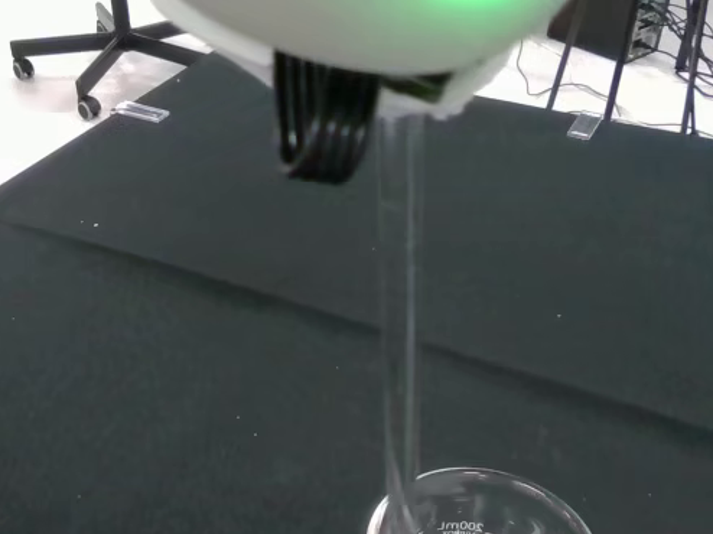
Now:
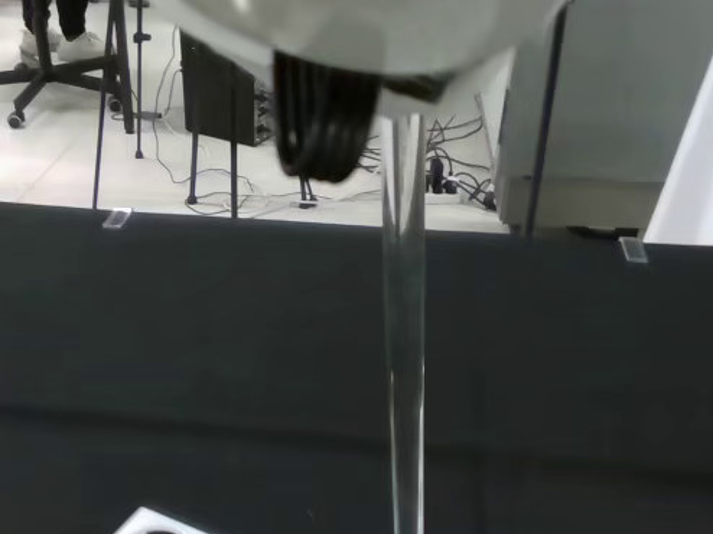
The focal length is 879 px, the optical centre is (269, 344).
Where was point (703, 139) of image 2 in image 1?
out of view
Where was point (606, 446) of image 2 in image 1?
out of view
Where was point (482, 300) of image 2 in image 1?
out of view
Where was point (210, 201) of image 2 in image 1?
hidden
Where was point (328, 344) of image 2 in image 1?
out of view
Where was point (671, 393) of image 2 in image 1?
out of view
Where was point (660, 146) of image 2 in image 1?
out of view
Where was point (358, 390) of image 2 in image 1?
out of view
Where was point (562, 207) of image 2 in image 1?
out of view
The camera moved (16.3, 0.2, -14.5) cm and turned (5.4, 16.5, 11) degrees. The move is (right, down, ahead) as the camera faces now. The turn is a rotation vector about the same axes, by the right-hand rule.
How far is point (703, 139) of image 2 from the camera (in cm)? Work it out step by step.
Same point in image 1: out of view, so can't triangulate
Depth by eye ≈ 153.7 cm
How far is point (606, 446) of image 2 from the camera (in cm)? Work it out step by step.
Same point in image 1: out of view, so can't triangulate
Depth by eye ≈ 59.8 cm
